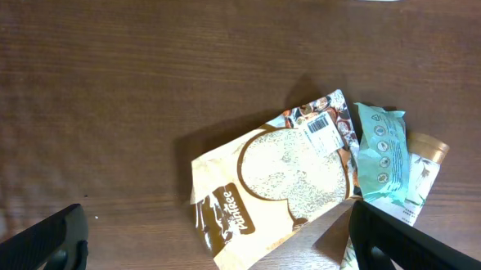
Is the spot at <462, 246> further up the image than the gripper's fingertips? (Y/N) N.
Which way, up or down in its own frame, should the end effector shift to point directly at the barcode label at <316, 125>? Down.
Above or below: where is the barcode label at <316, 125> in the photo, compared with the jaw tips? Above.
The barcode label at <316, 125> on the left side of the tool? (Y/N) N.
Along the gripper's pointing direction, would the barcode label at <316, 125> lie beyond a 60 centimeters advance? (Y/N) N.
